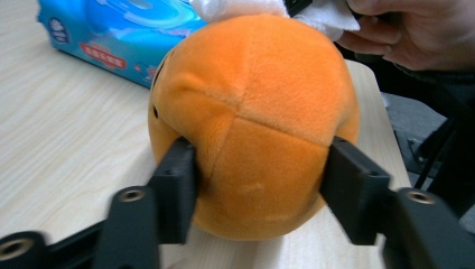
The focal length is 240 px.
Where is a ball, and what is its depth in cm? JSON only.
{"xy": [252, 122], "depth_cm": 7.8}
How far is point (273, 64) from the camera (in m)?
0.081
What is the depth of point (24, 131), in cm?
20.0
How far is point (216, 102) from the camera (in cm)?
7.9
